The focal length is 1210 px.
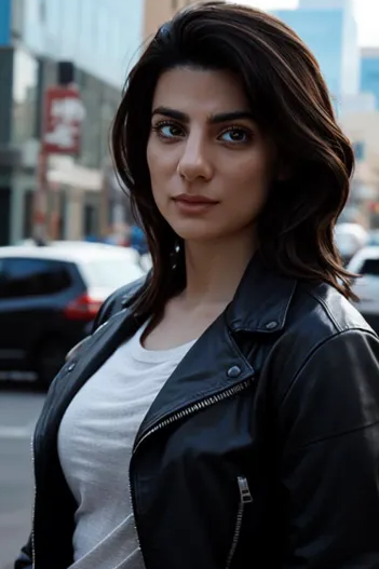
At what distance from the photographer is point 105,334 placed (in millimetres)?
2164

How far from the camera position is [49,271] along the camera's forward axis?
1321 centimetres

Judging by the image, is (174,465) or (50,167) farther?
(50,167)

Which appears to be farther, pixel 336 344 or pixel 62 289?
pixel 62 289

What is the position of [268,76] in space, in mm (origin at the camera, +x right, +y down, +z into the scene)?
(117, -310, 1811)

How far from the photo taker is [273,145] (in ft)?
6.20

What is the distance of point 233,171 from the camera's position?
187 centimetres

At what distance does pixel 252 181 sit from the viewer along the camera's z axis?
6.19 ft

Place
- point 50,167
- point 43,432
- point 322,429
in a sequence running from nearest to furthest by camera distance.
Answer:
point 322,429 → point 43,432 → point 50,167

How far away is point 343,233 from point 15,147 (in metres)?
13.6

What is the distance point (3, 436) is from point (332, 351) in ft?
28.7

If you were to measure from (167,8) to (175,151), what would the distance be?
50529 mm

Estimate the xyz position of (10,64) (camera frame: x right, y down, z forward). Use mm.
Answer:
(-4685, -5756, 31702)

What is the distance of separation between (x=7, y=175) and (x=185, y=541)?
3151 cm

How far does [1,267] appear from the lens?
1339cm

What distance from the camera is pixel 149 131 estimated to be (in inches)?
86.1

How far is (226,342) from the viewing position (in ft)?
5.88

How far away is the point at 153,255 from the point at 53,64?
33255 millimetres

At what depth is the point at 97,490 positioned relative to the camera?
74.1 inches

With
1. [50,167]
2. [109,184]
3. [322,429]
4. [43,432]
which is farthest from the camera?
[109,184]

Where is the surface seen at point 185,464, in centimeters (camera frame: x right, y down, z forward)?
(-1, 25, 170)

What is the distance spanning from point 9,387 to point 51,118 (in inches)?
627
